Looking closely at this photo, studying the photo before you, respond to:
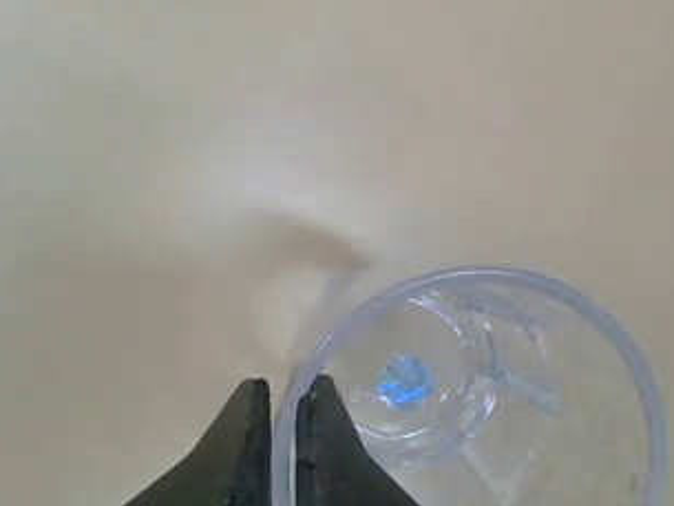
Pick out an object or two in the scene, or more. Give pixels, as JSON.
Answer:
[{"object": "clear glass", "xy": [493, 401]}]

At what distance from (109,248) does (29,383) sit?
0.041m

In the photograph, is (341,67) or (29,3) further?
(341,67)

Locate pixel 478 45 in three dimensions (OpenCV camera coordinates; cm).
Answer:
(3.9, -5.8, 24.7)

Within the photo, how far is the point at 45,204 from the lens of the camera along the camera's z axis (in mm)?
223

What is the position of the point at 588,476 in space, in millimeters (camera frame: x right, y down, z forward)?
(77, 68, 266)

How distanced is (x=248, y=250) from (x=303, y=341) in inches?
1.16

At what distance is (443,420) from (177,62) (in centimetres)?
12.4

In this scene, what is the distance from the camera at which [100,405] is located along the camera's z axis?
230 millimetres

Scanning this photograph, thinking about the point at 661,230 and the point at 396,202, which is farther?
the point at 661,230

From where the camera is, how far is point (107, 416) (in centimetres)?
23.0

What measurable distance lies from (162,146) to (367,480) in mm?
151

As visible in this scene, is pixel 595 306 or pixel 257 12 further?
pixel 595 306

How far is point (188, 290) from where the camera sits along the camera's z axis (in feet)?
0.765

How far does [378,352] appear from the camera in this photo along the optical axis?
0.247 metres

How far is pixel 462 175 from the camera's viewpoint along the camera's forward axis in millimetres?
249

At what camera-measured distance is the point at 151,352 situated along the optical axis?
0.232m

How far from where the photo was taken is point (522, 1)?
25.0 centimetres
